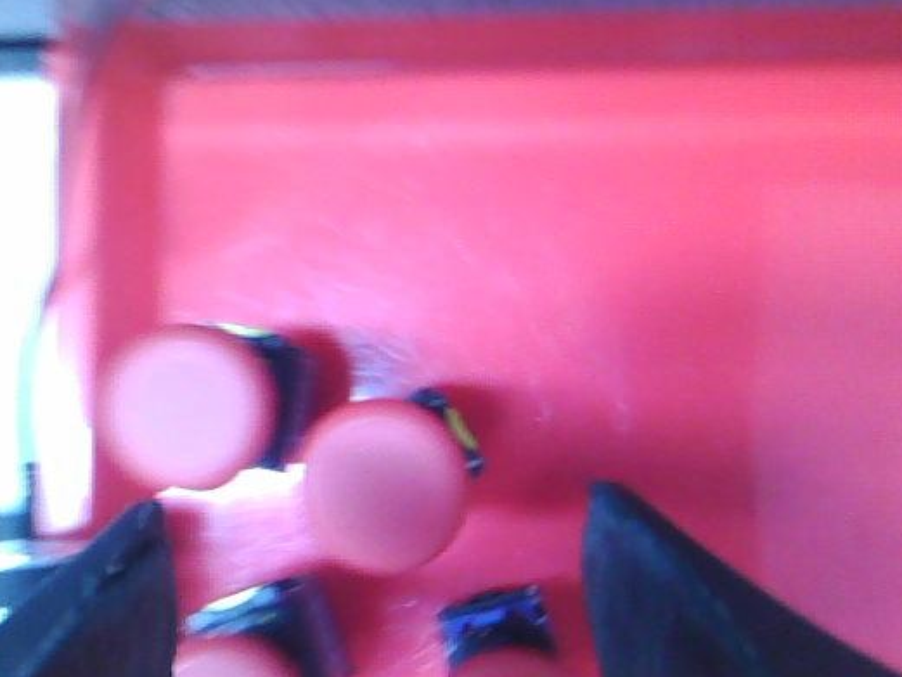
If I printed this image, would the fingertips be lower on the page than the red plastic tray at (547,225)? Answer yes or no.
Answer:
yes
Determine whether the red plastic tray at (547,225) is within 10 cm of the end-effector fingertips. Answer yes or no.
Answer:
no
